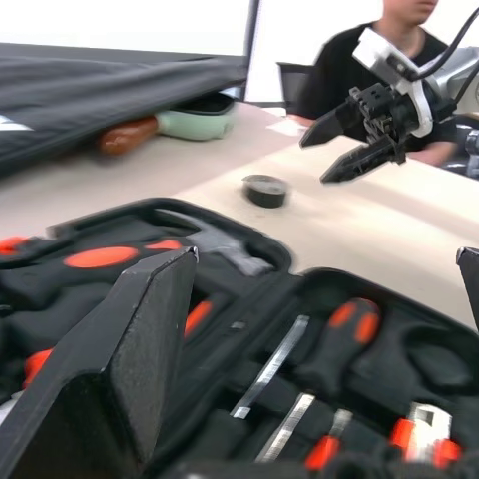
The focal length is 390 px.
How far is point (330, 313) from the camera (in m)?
0.27
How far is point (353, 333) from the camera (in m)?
0.24
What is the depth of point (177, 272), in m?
0.09
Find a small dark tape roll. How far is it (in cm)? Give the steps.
Position in the image: (264, 192)
Endpoints: (243, 187), (286, 195)
Span in pixels = √((286 − 243)² + (195 − 187)²) = 44 px
True span ≈ 5.0 cm
Distance from the camera = focal length × true span / span in pixels = 390 × 5.0 / 44 = 44.3 cm
